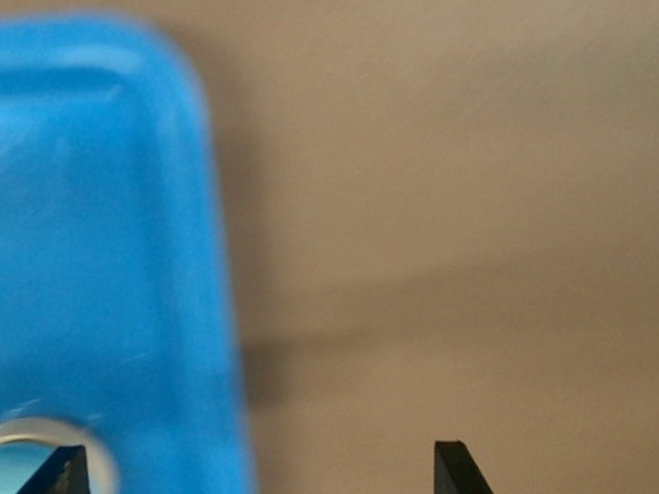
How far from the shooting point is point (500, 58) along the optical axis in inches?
9.33

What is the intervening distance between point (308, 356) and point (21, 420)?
0.125m

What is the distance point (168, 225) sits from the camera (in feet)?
0.678

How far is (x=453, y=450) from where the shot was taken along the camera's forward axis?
141mm

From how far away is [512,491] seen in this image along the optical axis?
28.9 cm

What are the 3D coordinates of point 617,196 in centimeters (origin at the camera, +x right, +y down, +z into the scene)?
(12.4, -2.2, 25.8)

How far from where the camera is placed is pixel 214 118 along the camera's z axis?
228 mm

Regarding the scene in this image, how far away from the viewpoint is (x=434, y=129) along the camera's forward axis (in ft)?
0.789

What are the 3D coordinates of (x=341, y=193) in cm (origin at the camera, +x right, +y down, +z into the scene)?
(0.5, -2.2, 24.2)

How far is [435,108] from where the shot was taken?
0.782ft

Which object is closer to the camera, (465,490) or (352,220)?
(465,490)

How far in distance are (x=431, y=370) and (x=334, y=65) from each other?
139 millimetres

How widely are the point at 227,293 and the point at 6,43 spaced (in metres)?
0.123

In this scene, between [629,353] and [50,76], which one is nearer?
[50,76]

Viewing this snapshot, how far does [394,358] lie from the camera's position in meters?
0.264

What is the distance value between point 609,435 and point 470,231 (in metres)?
0.128

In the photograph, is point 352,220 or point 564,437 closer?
point 352,220
